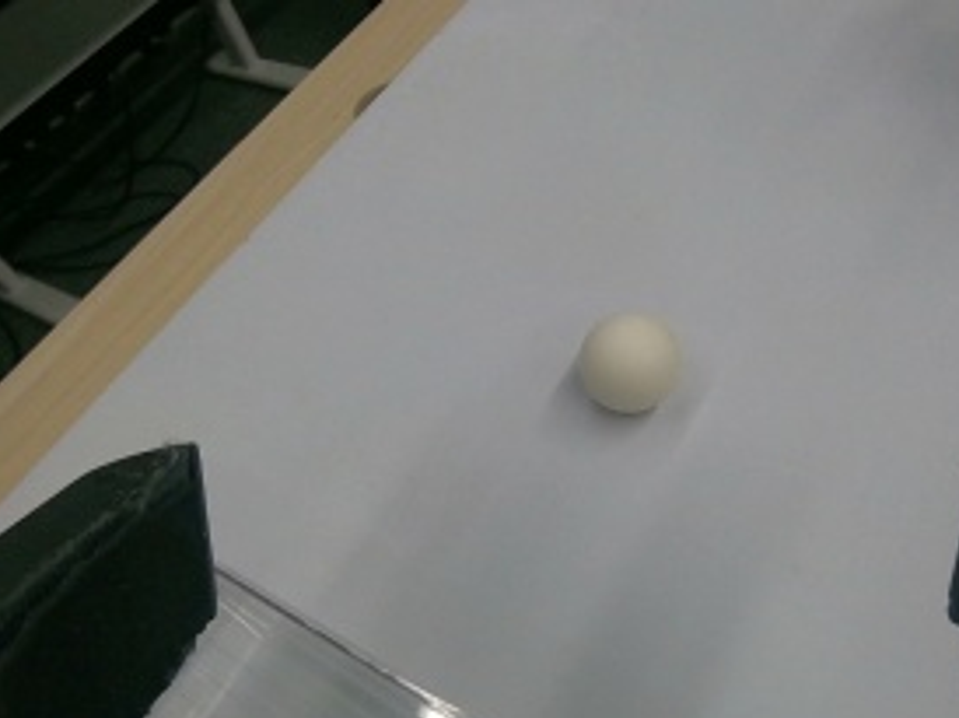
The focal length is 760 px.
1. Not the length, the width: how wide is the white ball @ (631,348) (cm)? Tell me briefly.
For the white ball @ (631,348), the width is 3.8 centimeters.
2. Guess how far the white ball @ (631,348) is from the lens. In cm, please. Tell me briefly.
The z-distance from the camera to the white ball @ (631,348) is 29.1 centimeters.
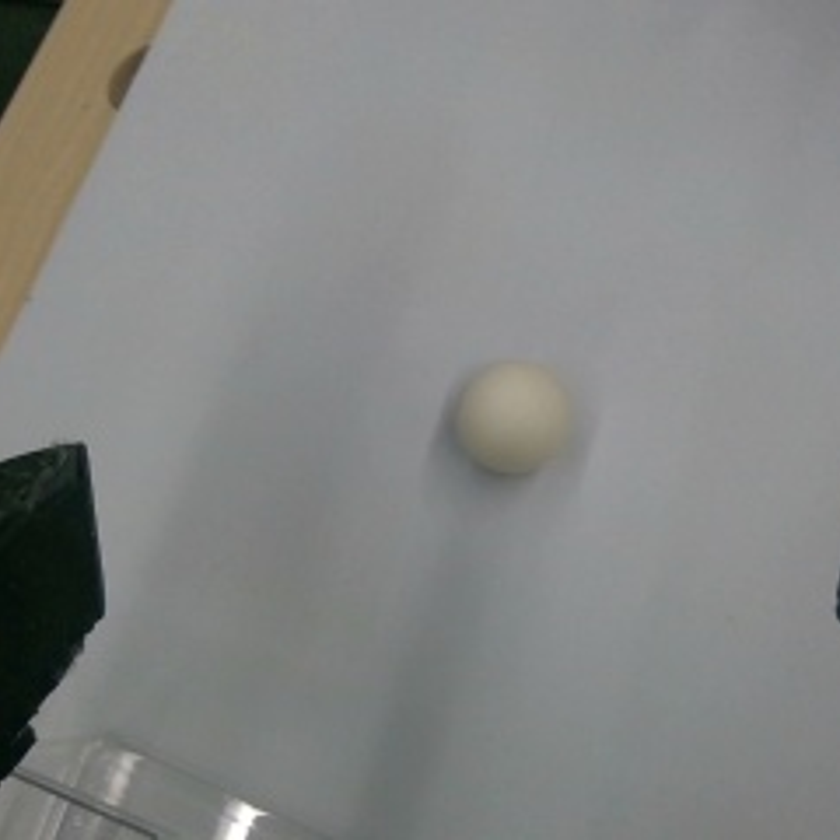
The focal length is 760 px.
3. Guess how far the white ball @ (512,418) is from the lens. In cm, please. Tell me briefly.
The z-distance from the camera to the white ball @ (512,418) is 25.6 centimeters.
